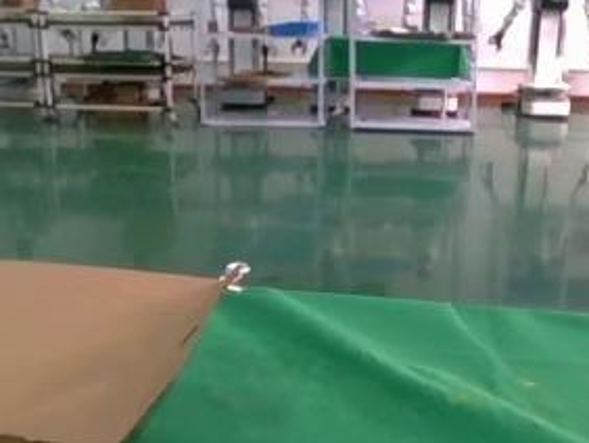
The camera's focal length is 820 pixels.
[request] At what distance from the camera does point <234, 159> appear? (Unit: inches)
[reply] approx. 169 inches
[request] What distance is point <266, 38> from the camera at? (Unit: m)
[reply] approx. 5.10 metres
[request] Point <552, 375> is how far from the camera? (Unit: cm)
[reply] approx. 63 centimetres
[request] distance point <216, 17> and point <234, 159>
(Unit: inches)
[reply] approx. 50 inches
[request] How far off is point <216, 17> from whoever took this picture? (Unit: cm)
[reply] approx. 514 centimetres
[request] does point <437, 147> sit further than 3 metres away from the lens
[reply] yes
